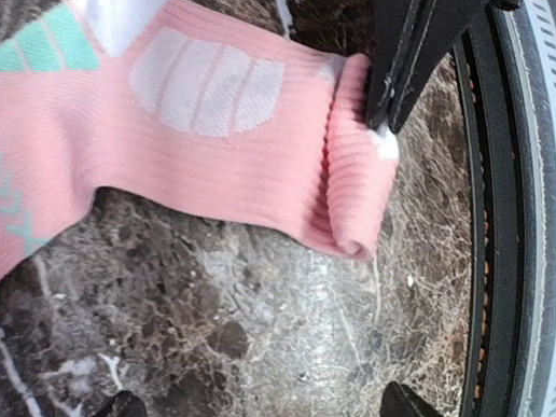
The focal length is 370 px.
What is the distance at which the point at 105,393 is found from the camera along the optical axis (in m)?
0.13

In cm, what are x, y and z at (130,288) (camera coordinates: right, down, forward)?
(-5.8, 3.2, 13.6)

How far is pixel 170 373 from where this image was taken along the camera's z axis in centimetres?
13.9

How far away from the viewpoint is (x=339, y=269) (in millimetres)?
159

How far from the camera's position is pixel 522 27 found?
0.646 feet

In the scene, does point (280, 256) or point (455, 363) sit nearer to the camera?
point (280, 256)

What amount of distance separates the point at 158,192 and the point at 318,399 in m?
0.12

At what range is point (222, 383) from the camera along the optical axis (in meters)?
0.14

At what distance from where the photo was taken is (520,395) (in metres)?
0.19

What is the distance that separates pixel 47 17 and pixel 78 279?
0.11 m

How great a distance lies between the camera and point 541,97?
19.7cm

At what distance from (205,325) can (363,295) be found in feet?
0.23

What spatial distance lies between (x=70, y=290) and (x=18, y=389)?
56 millimetres

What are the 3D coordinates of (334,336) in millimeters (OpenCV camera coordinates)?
(26, 57, 157)

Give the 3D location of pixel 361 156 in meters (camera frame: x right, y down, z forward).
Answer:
(0.032, -0.020, 0.139)

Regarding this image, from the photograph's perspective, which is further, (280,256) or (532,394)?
(532,394)

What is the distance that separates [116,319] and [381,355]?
12.1cm

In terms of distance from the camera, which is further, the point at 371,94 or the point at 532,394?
the point at 532,394

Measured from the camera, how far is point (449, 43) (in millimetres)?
110

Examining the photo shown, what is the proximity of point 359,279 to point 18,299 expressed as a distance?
14.8 cm

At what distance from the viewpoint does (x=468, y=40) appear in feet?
0.61
